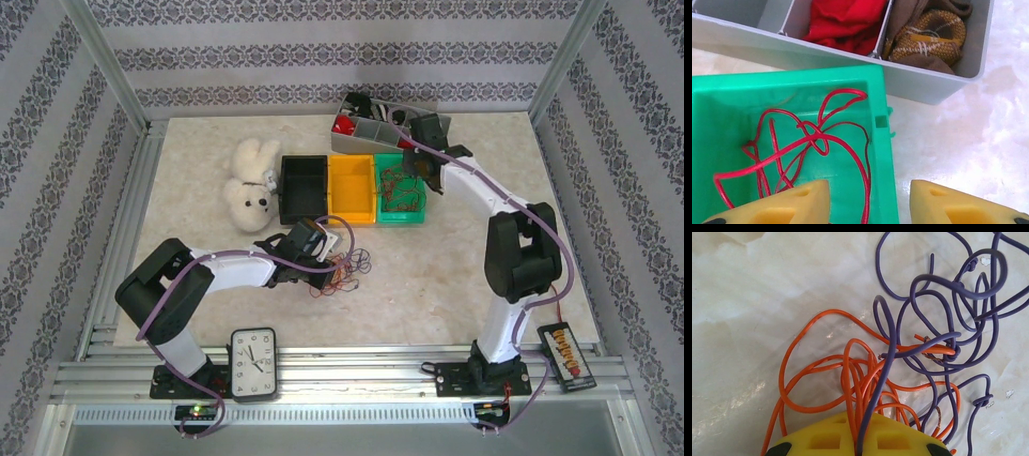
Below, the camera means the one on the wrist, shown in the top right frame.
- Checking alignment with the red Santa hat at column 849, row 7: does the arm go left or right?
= left
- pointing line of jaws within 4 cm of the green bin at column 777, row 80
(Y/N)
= N.
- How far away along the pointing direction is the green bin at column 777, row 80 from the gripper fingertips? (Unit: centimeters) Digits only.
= 7.0
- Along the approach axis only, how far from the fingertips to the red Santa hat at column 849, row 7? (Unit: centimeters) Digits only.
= 12.2
